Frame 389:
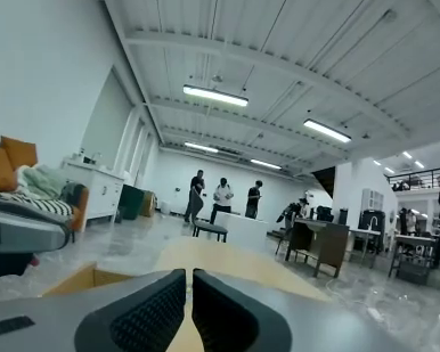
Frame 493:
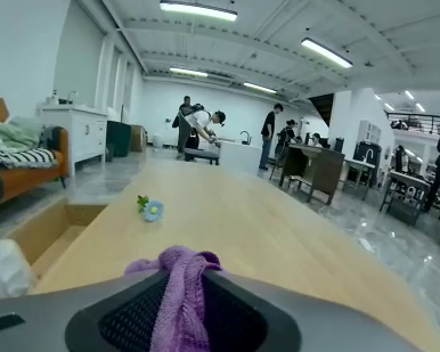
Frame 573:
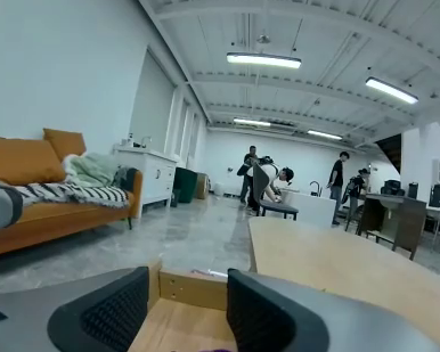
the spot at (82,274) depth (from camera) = 63 centimetres
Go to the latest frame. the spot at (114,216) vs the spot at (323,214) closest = the spot at (114,216)
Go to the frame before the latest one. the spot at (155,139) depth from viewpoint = 496 centimetres
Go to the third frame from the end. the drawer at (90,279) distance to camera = 34 centimetres
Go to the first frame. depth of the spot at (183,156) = 473 centimetres
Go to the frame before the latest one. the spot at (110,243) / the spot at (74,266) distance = 6 centimetres
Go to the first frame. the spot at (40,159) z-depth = 117 centimetres
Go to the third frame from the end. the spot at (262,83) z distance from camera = 286 centimetres
